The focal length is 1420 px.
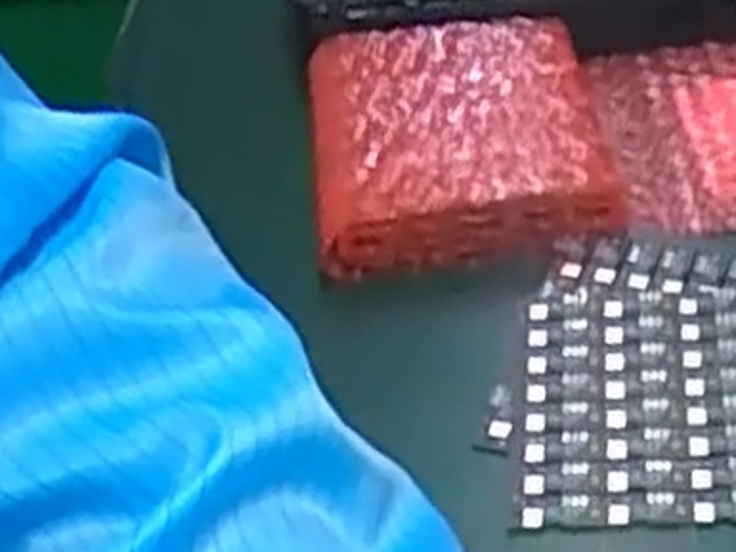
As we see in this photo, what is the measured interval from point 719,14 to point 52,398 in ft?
1.312

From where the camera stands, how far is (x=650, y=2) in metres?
0.602

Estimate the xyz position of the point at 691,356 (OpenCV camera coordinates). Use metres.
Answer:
(0.105, 0.026, 0.450)

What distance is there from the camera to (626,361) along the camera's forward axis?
0.456 meters

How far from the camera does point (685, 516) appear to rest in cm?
41.1

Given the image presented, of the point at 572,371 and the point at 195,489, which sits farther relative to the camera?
the point at 572,371

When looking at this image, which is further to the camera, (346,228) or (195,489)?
(346,228)

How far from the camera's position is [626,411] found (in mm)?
440

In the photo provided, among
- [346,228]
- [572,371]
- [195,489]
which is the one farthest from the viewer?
[346,228]

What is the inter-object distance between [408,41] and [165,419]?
33.4 centimetres

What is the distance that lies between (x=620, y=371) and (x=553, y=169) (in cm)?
9.4

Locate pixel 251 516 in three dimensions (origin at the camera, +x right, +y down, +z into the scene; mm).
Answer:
(-22, 48, 291)

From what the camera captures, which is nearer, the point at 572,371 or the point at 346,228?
the point at 572,371

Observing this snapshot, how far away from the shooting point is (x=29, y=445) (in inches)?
11.42

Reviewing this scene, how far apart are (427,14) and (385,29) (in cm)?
1.9

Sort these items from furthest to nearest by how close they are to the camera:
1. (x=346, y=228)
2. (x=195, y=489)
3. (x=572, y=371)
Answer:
(x=346, y=228) → (x=572, y=371) → (x=195, y=489)

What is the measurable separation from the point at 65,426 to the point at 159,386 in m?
0.019

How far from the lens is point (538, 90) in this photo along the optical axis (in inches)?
21.99

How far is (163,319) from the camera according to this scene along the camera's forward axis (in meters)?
0.304

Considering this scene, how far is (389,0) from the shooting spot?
2.056 feet

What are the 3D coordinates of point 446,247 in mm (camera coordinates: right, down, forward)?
(29, -10, 517)

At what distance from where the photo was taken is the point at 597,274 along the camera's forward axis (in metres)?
0.494

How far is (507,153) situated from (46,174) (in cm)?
23.8
